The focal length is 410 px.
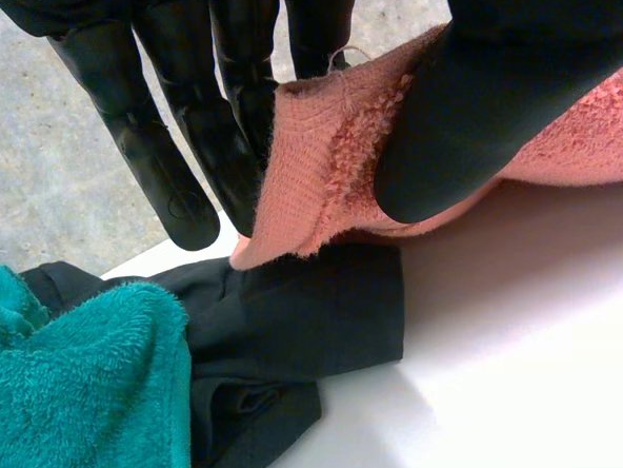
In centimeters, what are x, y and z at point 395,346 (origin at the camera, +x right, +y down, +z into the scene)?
(3.8, 5.1, 18.8)

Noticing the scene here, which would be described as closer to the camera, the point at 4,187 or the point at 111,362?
the point at 111,362

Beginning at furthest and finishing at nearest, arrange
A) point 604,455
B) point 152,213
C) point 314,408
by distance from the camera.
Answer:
point 152,213
point 314,408
point 604,455

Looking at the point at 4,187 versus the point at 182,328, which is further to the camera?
the point at 4,187

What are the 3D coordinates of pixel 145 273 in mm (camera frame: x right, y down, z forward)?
(-211, 51, 520)

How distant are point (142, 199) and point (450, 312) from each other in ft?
1.62

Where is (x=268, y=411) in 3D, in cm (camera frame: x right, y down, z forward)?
(-1.9, 7.8, 17.8)

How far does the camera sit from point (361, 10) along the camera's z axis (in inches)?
24.63

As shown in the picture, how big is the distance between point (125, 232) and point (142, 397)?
46.9 centimetres

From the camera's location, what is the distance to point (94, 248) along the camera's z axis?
22.50 inches

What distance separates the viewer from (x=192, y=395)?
6.79 inches

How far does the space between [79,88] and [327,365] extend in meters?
0.51

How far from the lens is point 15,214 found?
1.732 feet

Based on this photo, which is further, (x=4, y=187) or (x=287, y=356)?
(x=4, y=187)

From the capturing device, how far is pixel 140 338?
17.0cm

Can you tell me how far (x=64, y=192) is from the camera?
54.2 centimetres

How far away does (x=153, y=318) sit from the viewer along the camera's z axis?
182 mm

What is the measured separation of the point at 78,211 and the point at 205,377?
1.540 feet

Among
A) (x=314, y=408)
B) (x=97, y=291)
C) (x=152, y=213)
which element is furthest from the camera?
(x=152, y=213)

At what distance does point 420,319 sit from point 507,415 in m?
0.06

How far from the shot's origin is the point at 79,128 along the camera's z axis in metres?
0.53

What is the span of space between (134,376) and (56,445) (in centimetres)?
3.5

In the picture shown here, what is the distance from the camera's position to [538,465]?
0.437ft
